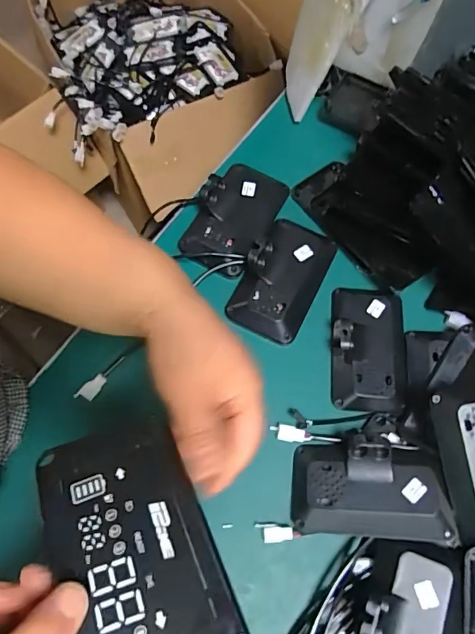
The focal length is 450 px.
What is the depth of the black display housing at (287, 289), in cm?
54.5
